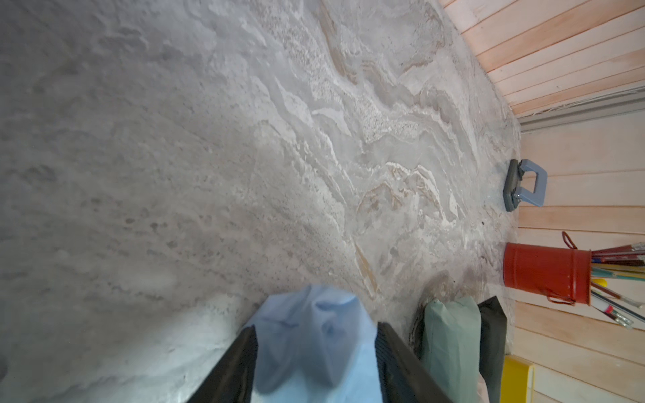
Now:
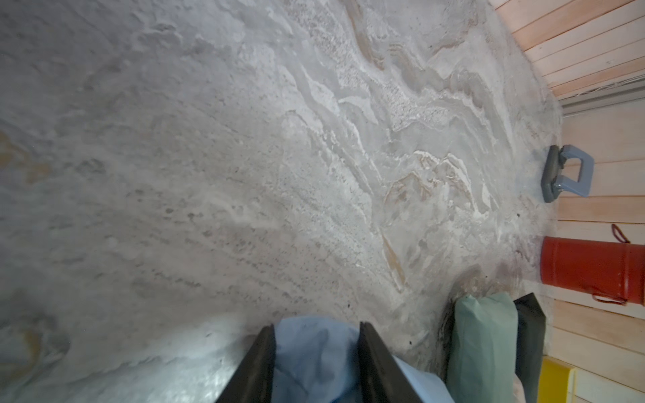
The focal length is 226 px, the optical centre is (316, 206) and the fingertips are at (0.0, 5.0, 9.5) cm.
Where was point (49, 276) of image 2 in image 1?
out of view
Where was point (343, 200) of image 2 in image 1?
[316, 210]
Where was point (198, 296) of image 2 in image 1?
[160, 310]
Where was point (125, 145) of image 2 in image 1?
[81, 152]
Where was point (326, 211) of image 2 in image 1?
[298, 220]
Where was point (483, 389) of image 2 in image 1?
[449, 390]
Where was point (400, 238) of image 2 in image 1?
[372, 246]
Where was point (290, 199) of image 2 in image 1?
[262, 209]
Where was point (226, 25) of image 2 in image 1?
[196, 33]
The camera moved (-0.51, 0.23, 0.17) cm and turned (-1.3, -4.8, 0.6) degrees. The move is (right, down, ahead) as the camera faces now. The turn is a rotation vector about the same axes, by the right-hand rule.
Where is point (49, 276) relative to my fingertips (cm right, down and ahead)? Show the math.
In image 1: out of view, so can't triangulate
Depth by eye ~ 7.6 cm
Right of the camera ~ -9.0 cm
Down from the camera ~ 2.2 cm
From the fingertips = (right, down, depth) - fingertips = (-9.0, 2.2, 7.6) - (0.0, 5.0, 9.5) = (-9.0, -2.8, -1.9) cm
Would closing now pinch that exact spot? no
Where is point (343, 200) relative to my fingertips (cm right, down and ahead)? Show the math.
In image 1: (316, 210)
Lens distortion: small
With the camera's turn undone = (316, 210) rotated by (1.3, 4.8, -0.6) degrees = (335, 205)
Disparity in x = 335 - 343 = -8 px, too small to triangulate
Depth by eye ~ 14.8 cm
Right of the camera = (x - centre x) * depth / focal length = (343 - 316) * 14.8 / 226 = 1.8 cm
Down from the camera = (y - centre y) * depth / focal length = (200 - 206) * 14.8 / 226 = -0.4 cm
From the fingertips = (right, down, depth) - fingertips = (1.8, -0.4, 14.8) - (0.0, 5.0, 9.5) = (1.8, -5.4, 5.3) cm
Would closing now pinch that exact spot? no
